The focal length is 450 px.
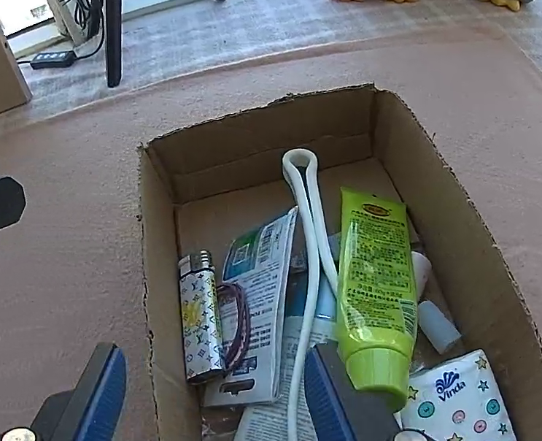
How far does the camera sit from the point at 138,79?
0.44 meters

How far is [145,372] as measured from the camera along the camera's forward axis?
0.25 metres

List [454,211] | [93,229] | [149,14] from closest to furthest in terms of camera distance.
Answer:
[454,211], [93,229], [149,14]

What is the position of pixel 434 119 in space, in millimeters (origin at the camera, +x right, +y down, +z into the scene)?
(137, -84, 352)

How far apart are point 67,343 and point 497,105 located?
392mm

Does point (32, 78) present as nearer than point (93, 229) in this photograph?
No

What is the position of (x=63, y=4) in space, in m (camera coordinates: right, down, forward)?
(-0.245, -0.269, 0.465)

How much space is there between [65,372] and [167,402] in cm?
10.9

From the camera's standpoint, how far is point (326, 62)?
41.3cm

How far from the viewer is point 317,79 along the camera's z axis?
0.40 metres

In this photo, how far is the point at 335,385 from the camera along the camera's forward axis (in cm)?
9.4

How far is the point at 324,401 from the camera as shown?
9.5 cm

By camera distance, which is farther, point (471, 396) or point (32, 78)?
point (32, 78)

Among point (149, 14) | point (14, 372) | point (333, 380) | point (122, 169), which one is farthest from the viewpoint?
point (149, 14)

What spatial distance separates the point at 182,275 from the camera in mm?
270

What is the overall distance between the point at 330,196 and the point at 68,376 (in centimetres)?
21.2

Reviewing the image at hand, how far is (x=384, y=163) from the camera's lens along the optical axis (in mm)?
316

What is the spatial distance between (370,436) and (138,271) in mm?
246

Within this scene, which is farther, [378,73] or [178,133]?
[378,73]

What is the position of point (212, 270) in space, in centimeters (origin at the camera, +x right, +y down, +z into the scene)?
(-3.4, 3.0, 26.5)

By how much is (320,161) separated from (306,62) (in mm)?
146

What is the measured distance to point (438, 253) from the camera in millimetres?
259

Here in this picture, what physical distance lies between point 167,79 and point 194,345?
0.948ft
